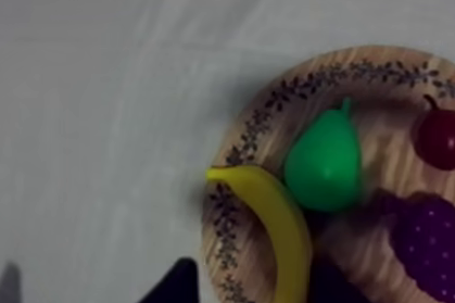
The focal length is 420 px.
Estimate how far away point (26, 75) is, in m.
0.45
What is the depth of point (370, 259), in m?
0.35
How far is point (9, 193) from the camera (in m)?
0.45
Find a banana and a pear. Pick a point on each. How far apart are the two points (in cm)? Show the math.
Banana: at (275, 236), depth ≈ 34.1 cm
Pear: at (325, 165), depth ≈ 31.9 cm
Difference in the image plane ≈ 6.8 cm
Depth difference = 34.1 − 31.9 = 2.2 cm
Straight-line distance = √(difference in the image plane² + depth difference²) = √(6.8² + 2.2²) = 7.1 cm
